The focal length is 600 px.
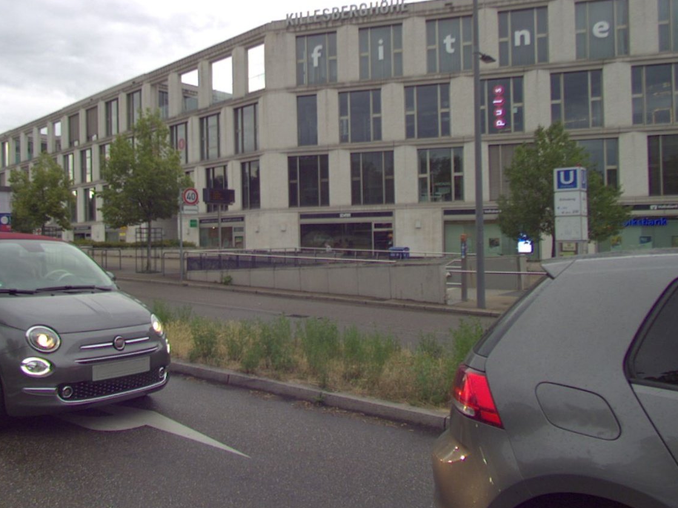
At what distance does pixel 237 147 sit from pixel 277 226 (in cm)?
724

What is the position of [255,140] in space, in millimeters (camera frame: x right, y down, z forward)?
(-5842, -7746, 41646)

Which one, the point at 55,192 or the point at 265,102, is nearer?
the point at 55,192

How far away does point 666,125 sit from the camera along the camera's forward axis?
36.5m

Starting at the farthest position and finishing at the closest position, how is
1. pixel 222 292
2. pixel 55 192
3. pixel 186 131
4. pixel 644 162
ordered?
pixel 186 131 > pixel 644 162 > pixel 55 192 > pixel 222 292

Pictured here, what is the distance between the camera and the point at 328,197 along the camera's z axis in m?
39.9

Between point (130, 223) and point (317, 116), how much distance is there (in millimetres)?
19436

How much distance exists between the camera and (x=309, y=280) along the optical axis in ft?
58.4

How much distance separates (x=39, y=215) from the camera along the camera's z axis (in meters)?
27.1

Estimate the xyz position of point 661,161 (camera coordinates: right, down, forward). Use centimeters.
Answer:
(1793, -512, 3694)

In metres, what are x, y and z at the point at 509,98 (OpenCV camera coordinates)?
(10.15, -9.21, 38.08)

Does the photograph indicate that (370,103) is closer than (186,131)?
Yes

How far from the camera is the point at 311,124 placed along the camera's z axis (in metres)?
43.2

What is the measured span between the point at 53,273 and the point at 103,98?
55526 mm

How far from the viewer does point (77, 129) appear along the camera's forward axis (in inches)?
2355

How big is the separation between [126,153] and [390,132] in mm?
20048

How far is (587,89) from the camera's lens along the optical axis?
3735cm

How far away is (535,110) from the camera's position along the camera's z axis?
1480 inches

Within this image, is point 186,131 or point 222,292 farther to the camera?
point 186,131

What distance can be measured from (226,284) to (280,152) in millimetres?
21956

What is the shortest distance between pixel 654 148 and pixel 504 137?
313 inches

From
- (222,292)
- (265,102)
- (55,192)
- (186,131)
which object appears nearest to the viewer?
(222,292)

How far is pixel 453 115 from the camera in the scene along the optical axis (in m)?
38.4
